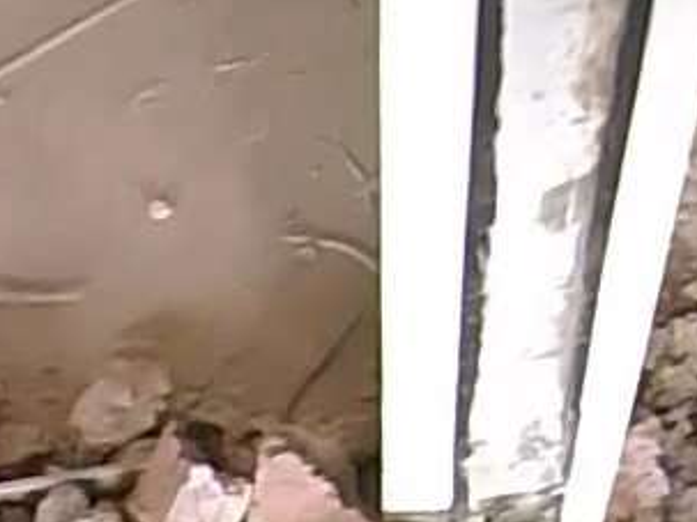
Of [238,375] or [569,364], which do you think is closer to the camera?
[569,364]

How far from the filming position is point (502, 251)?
70.2 cm

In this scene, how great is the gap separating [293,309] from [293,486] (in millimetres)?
261

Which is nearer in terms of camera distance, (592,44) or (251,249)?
(592,44)

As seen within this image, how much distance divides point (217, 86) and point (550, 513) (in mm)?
625

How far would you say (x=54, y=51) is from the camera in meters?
1.371

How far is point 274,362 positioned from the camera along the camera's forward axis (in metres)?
1.138

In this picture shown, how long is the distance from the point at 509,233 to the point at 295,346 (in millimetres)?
480

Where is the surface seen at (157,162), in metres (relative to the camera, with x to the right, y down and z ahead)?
(-0.190, -0.099, 1.289)

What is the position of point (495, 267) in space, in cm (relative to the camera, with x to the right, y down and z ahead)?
(8.0, 0.4, 71.0)

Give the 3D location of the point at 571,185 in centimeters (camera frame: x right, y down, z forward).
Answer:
(11.3, -3.9, 66.0)

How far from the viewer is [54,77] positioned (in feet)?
4.411

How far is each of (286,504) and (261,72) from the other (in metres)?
0.581

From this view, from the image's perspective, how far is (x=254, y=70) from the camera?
4.504ft

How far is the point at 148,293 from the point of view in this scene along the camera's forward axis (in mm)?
1182

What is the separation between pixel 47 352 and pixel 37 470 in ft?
0.502

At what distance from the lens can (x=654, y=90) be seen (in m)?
0.621

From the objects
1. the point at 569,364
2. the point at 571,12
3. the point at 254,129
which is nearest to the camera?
the point at 571,12

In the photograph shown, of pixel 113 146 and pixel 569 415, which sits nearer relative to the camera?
pixel 569 415

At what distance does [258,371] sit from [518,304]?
0.438m

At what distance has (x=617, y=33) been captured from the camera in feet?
1.923

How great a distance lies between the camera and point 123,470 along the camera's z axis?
1003 mm

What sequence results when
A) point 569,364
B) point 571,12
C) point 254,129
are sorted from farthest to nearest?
point 254,129
point 569,364
point 571,12
